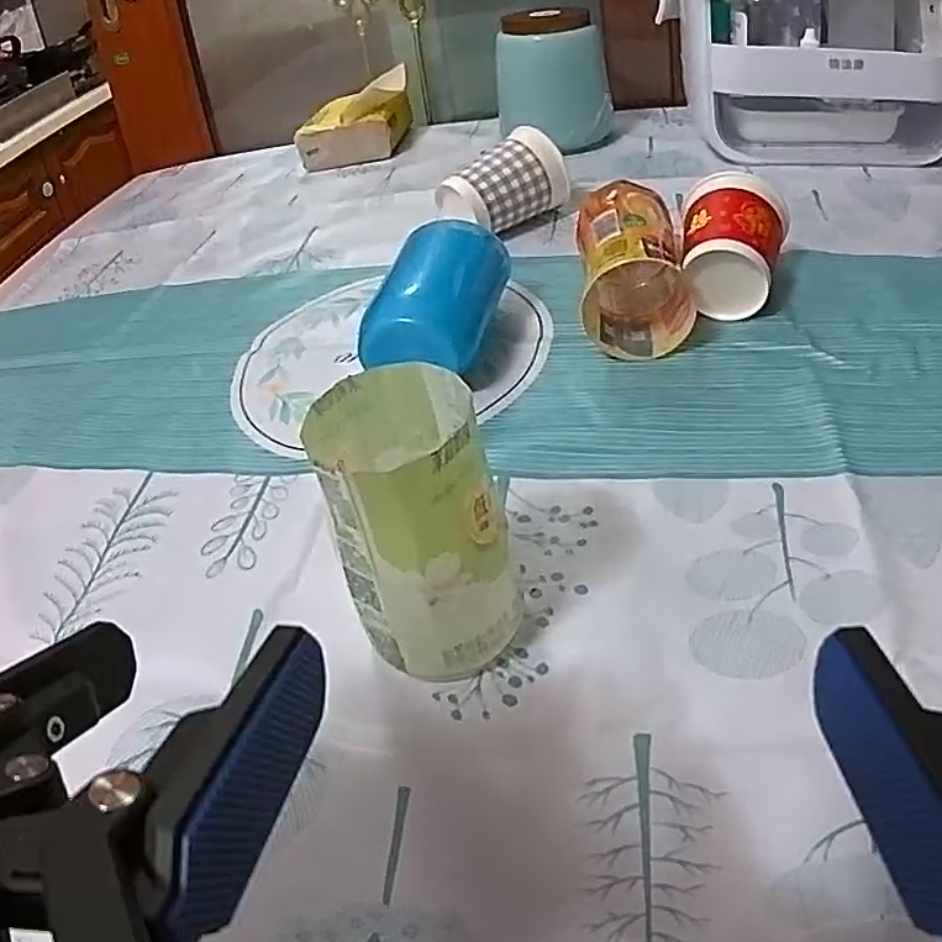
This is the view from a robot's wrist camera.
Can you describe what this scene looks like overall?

A gripper with blue-faced fingers is held over a table covered with a leaf-patterned cloth. Several cups and cup-like containers are on the table, most of them lying on their sides. Behind them are a tissue box, a lidded canister and a white storage unit.

Which one is closer to the lens, the pale green cut-bottle cup at x=419, y=526 or the object at x=827, y=14, in this image?

the pale green cut-bottle cup

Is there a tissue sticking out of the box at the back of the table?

Yes, a tissue is poking out of the top of the box.

How long is it, the grey checked paper cup at x=506, y=182 (mm)?

103 millimeters

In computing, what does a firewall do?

Filters network traffic to block unwanted connections.

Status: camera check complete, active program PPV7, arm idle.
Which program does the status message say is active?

PPV7

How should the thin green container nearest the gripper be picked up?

Gently, with a light squeeze.

